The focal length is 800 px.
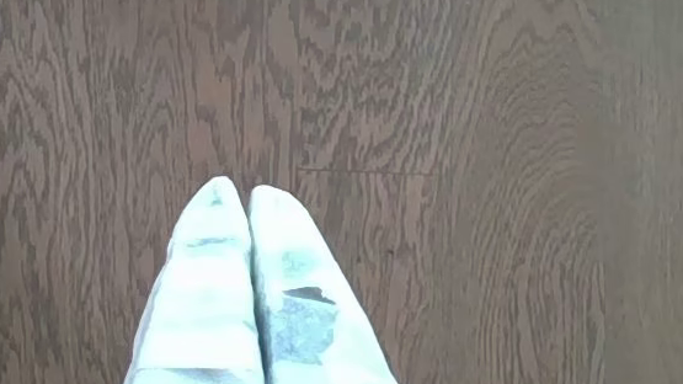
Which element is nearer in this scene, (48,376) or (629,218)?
(48,376)

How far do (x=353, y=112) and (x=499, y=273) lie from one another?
17.9cm

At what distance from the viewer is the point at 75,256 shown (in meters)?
0.614

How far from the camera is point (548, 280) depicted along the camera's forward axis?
27.72 inches

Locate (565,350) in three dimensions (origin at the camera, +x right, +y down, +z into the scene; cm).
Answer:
(17.9, 13.2, 70.0)

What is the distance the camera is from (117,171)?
633 mm

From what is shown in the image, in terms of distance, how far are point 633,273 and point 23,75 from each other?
53.5 cm

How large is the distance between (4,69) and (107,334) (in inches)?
9.28

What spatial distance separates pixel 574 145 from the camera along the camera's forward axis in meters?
0.727

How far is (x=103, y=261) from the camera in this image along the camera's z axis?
0.619 m

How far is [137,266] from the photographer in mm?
625

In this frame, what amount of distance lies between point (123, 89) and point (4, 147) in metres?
0.110

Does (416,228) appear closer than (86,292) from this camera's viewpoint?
No

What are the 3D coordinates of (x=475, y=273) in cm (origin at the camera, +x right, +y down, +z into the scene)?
(10.6, 6.8, 69.0)

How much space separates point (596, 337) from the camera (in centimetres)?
70.8

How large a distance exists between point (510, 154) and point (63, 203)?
37.5 cm

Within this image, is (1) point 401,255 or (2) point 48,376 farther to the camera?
(1) point 401,255

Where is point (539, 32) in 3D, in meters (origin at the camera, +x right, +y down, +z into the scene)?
(0.161, -0.134, 0.736)

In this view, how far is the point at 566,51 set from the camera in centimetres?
73.9

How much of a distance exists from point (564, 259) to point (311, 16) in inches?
11.50

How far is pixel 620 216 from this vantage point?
72.8 centimetres
